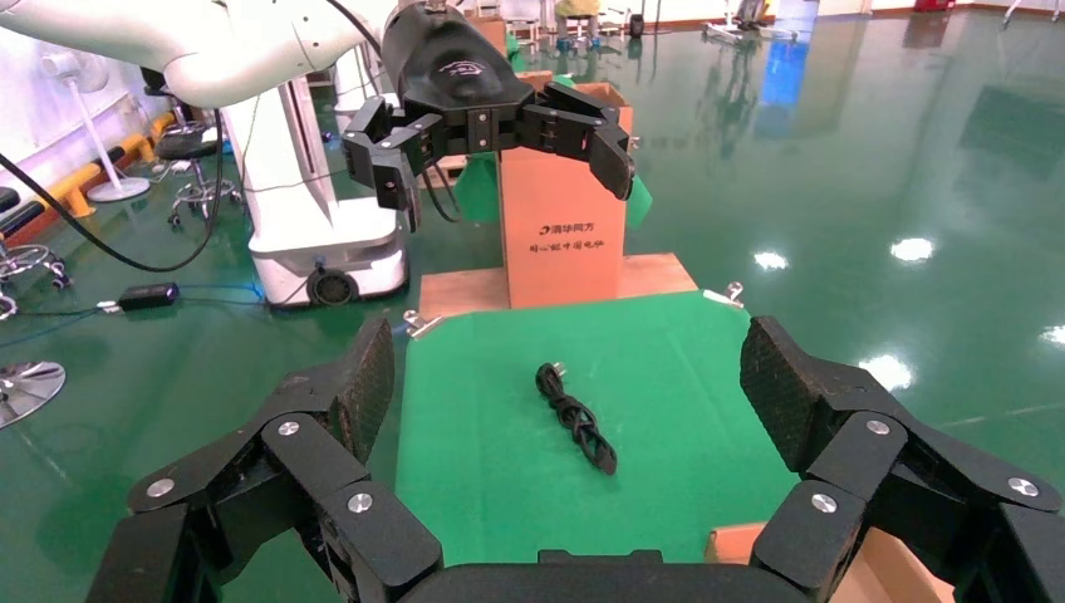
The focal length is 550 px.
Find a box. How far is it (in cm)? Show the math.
Position in the image: (564, 214)
Endpoints: (504, 229), (625, 222)
Span in the image = sqrt((625 - 504)^2 + (229 - 222)^2) = 121 px
Real span ≈ 39.1 cm
Depth = focal length * real span / span in the image = 550 * 39.1 / 121 = 177.7 cm
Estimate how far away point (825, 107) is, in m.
3.73
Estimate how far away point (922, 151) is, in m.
3.02
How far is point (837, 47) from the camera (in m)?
4.84
